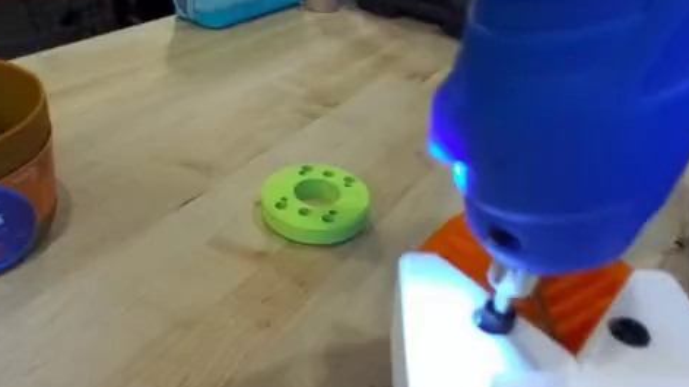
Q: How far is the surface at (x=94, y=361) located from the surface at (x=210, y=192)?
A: roughly 0.172m
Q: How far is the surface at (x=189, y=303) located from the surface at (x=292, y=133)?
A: roughly 0.236m
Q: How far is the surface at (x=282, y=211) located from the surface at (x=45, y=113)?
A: roughly 0.169m
